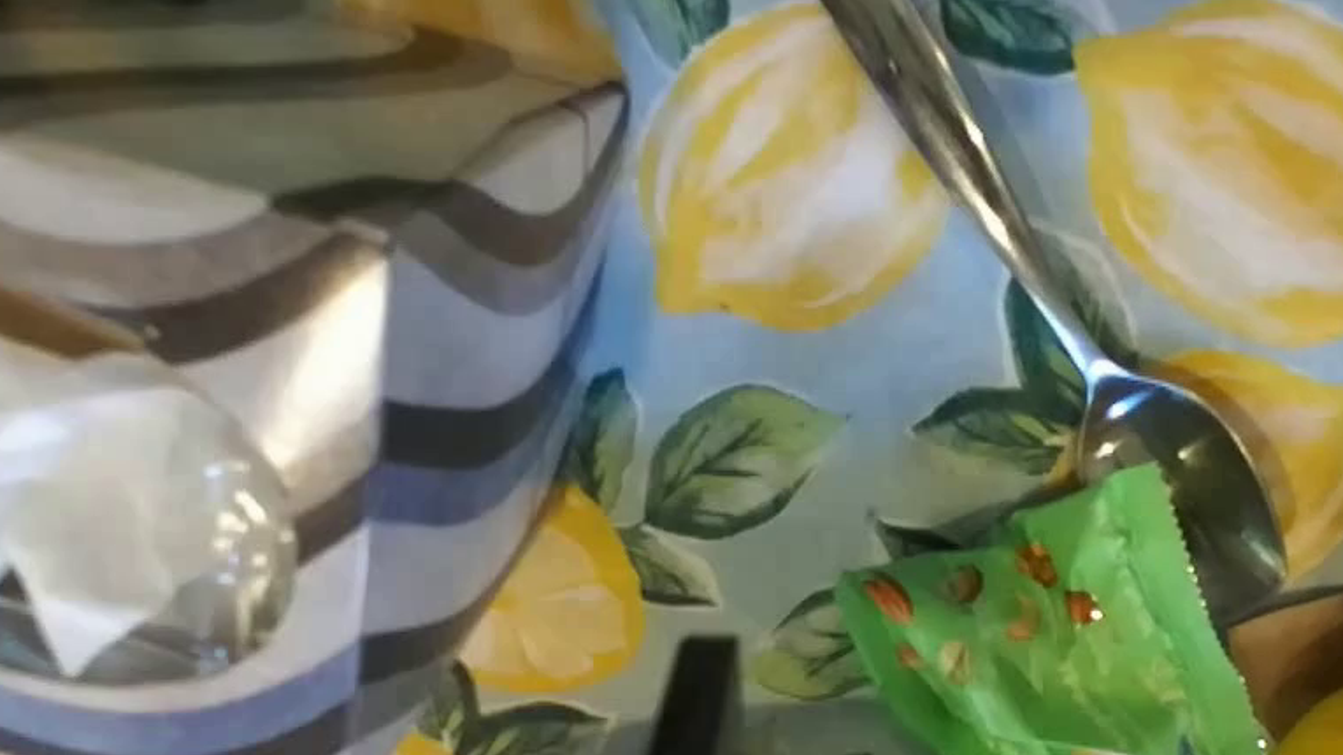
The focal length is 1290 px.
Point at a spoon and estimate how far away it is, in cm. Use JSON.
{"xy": [978, 178], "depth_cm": 28.2}
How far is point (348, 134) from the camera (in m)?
0.199
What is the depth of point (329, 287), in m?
0.176
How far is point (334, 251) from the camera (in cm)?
17.4
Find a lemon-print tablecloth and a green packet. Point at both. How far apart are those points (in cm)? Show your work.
Lemon-print tablecloth: pixel (873, 397), depth ≈ 31.1 cm
Green packet: pixel (1055, 638), depth ≈ 30.7 cm
Gap across the image ≈ 7.2 cm
Depth gap = 31.1 - 30.7 = 0.4 cm
Straight-line distance = sqrt(gap across the image^2 + depth gap^2) = sqrt(7.2^2 + 0.4^2) = 7.2 cm
